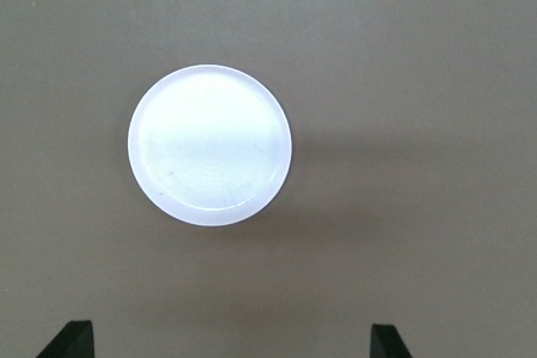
How much is the width of the white round plate at <208, 144>? -> around 18.6 centimetres
